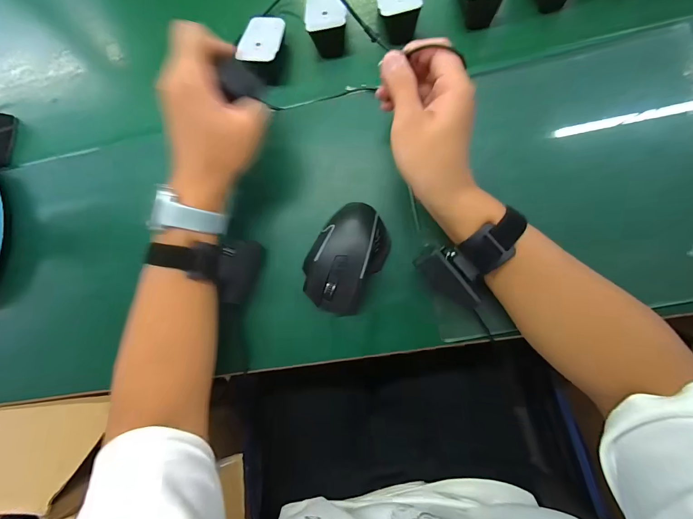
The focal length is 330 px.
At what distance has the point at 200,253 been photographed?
32.3 centimetres

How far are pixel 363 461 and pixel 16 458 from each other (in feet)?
1.964

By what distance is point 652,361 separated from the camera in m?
0.261

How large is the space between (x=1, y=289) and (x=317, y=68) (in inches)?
19.05

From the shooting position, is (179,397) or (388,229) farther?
(388,229)

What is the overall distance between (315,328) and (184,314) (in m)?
0.136

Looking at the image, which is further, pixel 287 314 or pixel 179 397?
pixel 287 314

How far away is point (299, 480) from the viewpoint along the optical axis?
481mm

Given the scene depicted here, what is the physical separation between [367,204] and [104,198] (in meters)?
0.400

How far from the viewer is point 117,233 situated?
0.506 metres

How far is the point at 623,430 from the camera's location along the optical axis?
10.17 inches

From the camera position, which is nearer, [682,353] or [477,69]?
[682,353]

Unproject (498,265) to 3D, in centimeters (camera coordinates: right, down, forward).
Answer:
(13.1, 0.5, 28.3)

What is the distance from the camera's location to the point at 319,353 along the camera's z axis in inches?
14.53

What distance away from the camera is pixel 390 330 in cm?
36.0

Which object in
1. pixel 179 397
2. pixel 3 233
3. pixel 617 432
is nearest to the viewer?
pixel 617 432

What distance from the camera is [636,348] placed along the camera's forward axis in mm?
266

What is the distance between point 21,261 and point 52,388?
18.6cm

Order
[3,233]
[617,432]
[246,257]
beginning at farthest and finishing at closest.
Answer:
[3,233] → [246,257] → [617,432]

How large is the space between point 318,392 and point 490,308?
12.35 inches

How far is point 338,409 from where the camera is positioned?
51.3 cm

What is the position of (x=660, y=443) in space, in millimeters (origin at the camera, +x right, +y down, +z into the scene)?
(225, 132, 235)

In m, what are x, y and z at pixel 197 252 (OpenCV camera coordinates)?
(-0.146, -0.007, 0.320)
